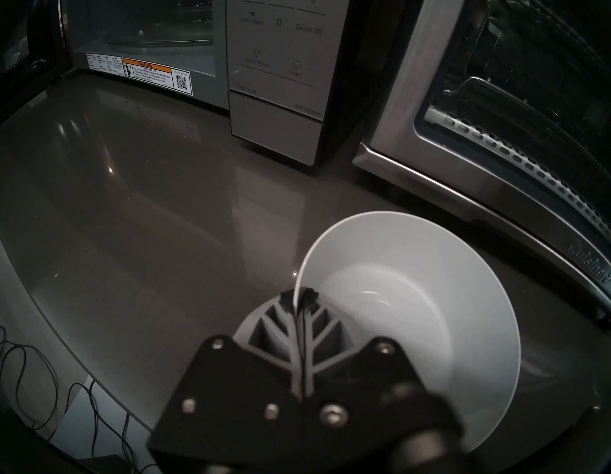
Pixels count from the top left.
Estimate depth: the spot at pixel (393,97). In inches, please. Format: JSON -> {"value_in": 5.3}
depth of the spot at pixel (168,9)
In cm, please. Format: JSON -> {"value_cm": 37.9}
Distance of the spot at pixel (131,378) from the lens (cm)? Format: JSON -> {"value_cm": 10.8}
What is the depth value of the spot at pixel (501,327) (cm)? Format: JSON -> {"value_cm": 11.1}
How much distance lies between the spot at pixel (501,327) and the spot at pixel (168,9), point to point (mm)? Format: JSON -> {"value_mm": 710}
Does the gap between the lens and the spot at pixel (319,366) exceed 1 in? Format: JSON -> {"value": true}
